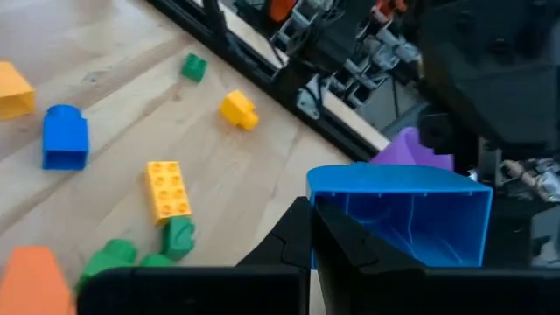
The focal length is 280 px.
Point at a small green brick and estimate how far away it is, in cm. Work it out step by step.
Pixel: (193, 70)
Opposite edges: (185, 63), (204, 72)
Apparent span = sqrt((204 - 185)**2 + (72 - 63)**2) = 21 px
True span ~ 2.9 cm
Depth = focal length * true span / apparent span = 280 * 2.9 / 21 = 38.7 cm
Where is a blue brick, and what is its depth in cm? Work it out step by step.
Pixel: (65, 123)
Opposite edges: (66, 105), (66, 170)
Apparent span = 170 - 105 = 65 px
True span ~ 6.0 cm
Depth = focal length * true span / apparent span = 280 * 6.0 / 65 = 25.8 cm
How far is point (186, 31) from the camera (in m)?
0.490
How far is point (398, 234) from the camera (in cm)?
11.8
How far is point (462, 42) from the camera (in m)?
0.118
